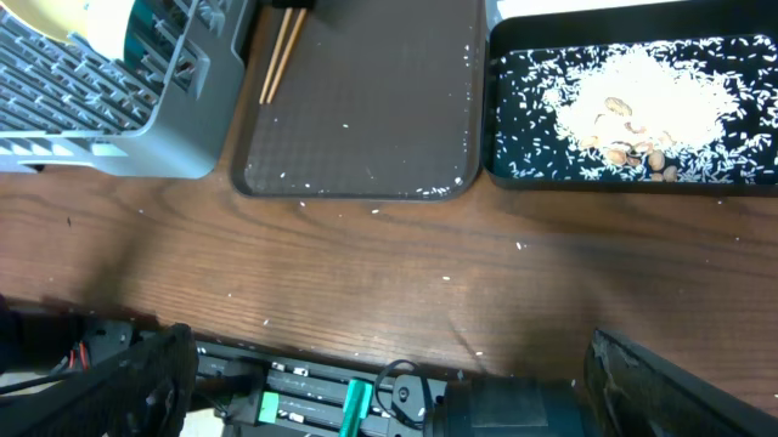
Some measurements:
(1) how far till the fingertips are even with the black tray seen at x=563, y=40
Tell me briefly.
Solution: 0.384 meters in the pointing direction.
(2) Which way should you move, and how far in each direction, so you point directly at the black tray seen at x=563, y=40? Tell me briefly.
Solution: The offset is 0.185 meters right and 0.069 meters up.
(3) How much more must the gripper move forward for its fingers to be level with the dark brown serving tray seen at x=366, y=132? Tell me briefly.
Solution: 0.382 meters more.
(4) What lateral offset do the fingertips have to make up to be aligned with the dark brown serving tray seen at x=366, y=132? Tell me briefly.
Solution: 0.025 meters left, more or less.
